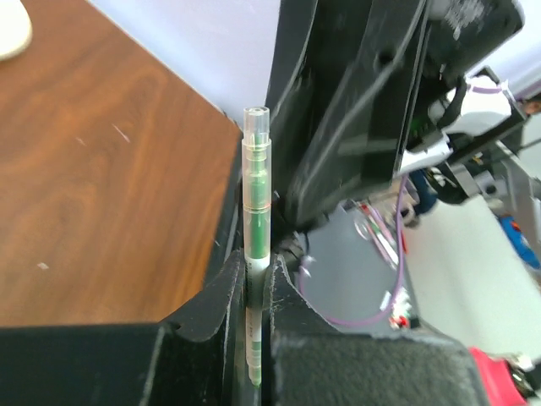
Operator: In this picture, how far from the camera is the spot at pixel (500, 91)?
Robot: 42.0 cm
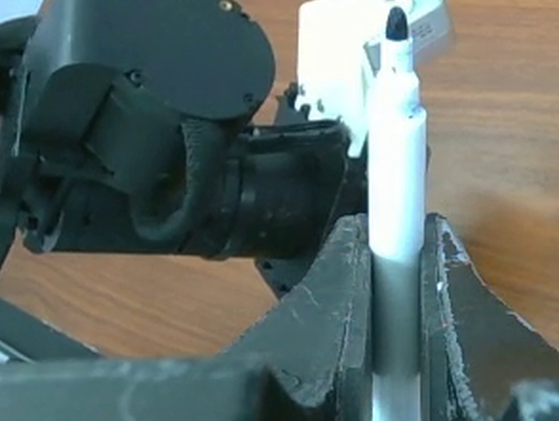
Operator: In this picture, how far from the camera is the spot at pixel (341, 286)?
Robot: 10.6 cm
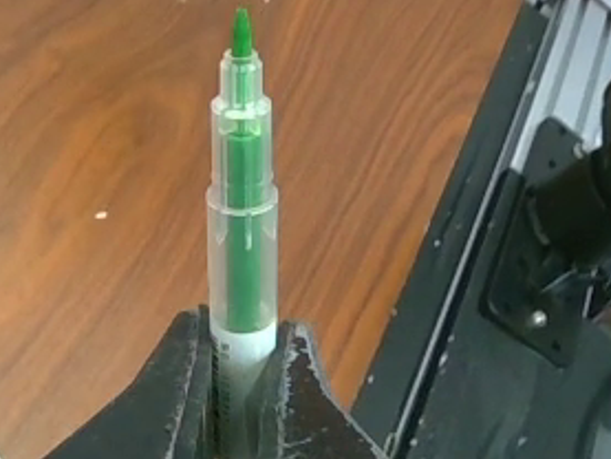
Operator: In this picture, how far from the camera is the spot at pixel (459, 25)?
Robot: 66.0 cm
